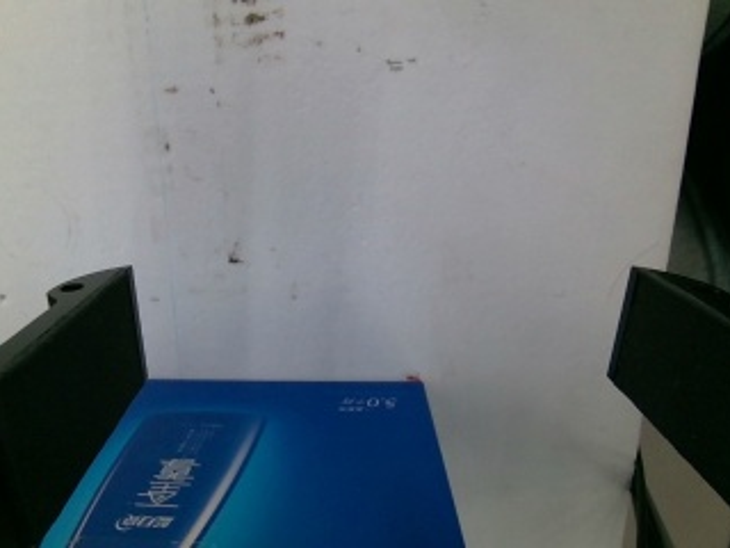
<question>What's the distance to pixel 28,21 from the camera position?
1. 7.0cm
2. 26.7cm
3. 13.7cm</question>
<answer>2</answer>
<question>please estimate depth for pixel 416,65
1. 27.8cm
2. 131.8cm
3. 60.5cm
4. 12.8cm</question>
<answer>1</answer>
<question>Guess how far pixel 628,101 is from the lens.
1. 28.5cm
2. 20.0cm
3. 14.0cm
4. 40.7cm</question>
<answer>1</answer>
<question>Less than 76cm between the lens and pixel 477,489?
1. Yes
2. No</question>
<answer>1</answer>
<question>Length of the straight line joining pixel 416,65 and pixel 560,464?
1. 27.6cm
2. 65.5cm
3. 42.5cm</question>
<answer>1</answer>
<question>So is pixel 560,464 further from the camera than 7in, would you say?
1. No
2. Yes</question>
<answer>2</answer>
